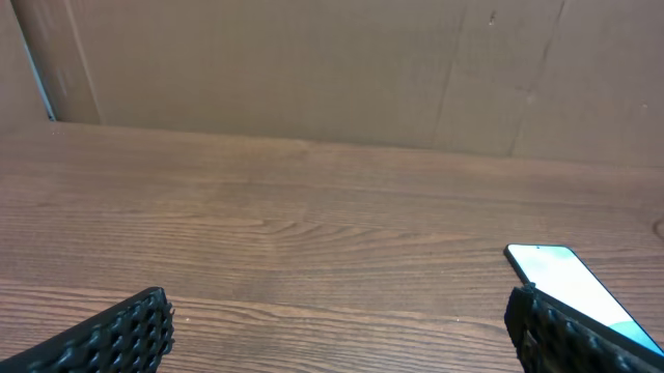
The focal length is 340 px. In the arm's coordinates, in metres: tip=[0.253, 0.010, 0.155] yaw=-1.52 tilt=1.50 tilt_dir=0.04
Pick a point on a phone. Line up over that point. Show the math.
Phone: at (565, 275)
Going straight down, the gripper lands: below the image
Error right in the image ≈ 0.254 m
Error up in the image ≈ 0.185 m
Image right, in the arm's axes = (cos(yaw), sin(yaw)) = (cos(-1.52), sin(-1.52)) = (0.051, -0.999)
Image up, in the arm's axes = (-sin(yaw), cos(yaw)) = (0.999, 0.051)
Move = error right · image right + error up · image up = 0.254 · (0.051, -0.999) + 0.185 · (0.999, 0.051) = (0.198, -0.244) m
Goal = tip + move = (0.253, 0.010) + (0.198, -0.244) = (0.451, -0.234) m
Distance to move = √(0.198² + (-0.244)²) = 0.314 m
Already lined up (within 0.02 m)? 0.314 ≥ 0.02, so no
